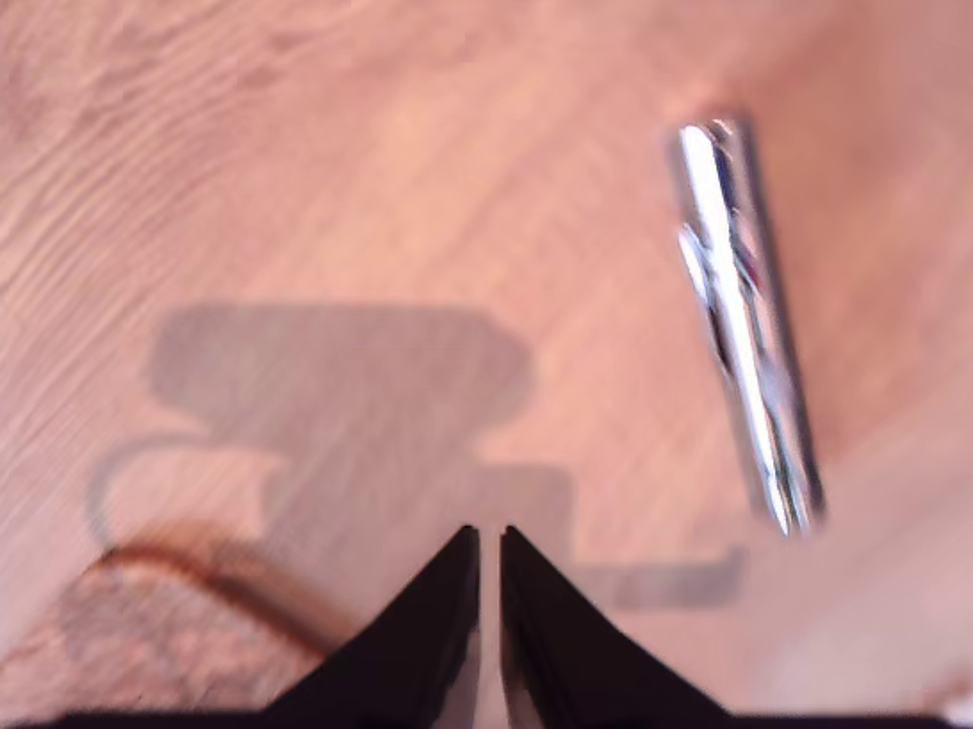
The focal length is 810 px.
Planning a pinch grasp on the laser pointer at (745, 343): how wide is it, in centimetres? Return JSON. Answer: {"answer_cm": 2.2}
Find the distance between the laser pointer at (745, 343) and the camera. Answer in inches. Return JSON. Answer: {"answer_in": 8.3}
